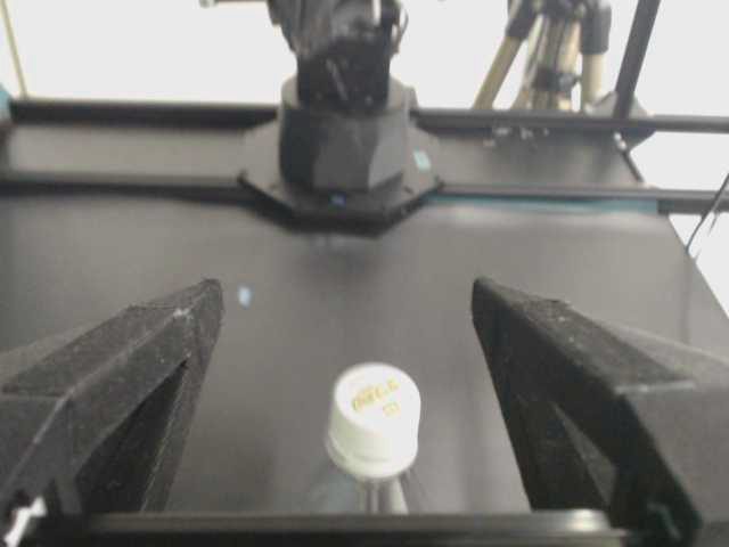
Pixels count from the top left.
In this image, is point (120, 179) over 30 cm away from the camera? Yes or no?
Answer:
Yes
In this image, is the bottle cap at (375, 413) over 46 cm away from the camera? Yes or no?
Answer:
No
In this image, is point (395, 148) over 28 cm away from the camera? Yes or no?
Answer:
Yes
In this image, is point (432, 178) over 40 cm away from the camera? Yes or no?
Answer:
Yes
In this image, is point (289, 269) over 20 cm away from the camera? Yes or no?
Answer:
Yes
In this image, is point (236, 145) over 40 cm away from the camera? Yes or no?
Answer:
Yes
